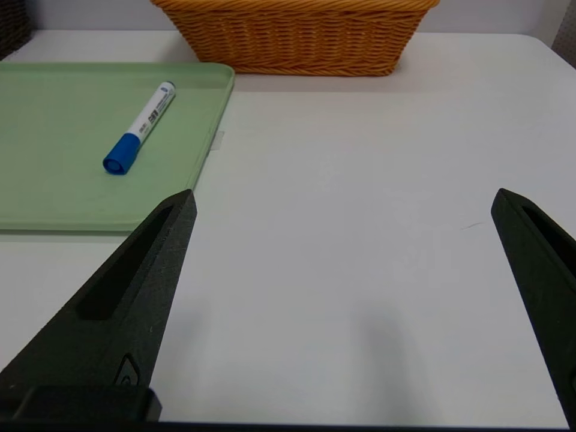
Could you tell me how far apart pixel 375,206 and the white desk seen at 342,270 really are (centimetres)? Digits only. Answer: 6.6
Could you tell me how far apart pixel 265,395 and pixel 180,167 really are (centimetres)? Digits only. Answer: 19.8
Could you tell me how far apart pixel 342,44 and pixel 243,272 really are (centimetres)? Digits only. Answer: 29.1
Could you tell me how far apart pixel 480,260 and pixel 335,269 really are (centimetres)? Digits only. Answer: 9.3
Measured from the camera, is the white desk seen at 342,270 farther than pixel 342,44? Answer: No
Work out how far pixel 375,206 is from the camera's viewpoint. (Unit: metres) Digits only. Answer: 0.280
